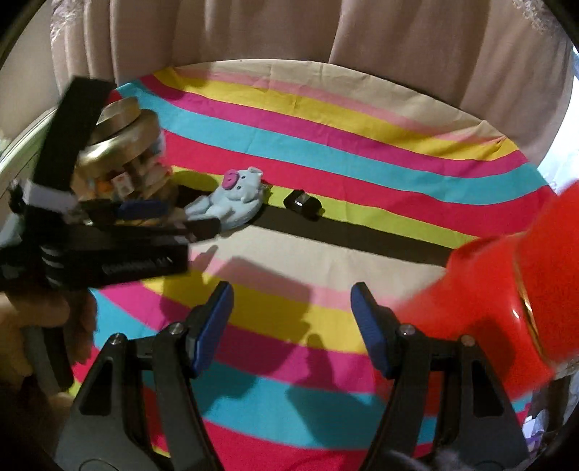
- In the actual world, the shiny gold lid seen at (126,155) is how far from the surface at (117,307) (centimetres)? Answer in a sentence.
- Measured in 3D, the distance from the shiny gold lid seen at (126,155) to the surface at (117,307) is 17.9 cm.
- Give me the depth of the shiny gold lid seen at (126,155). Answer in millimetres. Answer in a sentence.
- The shiny gold lid seen at (126,155) is at a depth of 190 mm.
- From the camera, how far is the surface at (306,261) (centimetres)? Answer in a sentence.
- The estimated depth of the surface at (306,261) from the camera is 26.3 cm.
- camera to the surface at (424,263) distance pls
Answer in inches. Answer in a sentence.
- From the lens, the surface at (424,263) is about 10.5 in away.
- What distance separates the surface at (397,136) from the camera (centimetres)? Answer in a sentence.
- The surface at (397,136) has a depth from the camera of 38.7 cm.
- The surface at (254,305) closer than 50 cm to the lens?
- yes
